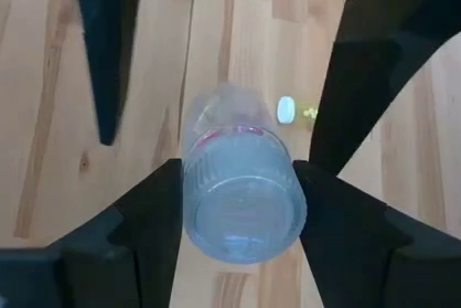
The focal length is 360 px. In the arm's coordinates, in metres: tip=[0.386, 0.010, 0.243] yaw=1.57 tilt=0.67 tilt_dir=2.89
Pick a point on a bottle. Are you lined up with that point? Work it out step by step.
Bottle: pixel (238, 186)
Spot straight below the gripper: (239, 175)
Error right in the picture ≈ -0.006 m
Error up in the picture ≈ -0.005 m
Picture right, in the arm's axes = (cos(yaw), sin(yaw)) = (cos(1.57), sin(1.57)) = (0.001, 1.000)
Picture up, in the arm's axes = (-sin(yaw), cos(yaw)) = (-1.000, 0.001)
Move = error right × picture right + error up × picture up = -0.006 × (0.001, 1.000) + (-0.005) × (-1.000, 0.001) = (0.005, -0.006) m
New position = tip + move = (0.386, 0.010) + (0.005, -0.006) = (0.391, 0.004) m
Length of the move = √(0.005² + (-0.006)²) = 0.008 m
Lined up (within 0.02 m)? 0.008 < 0.02, so yes
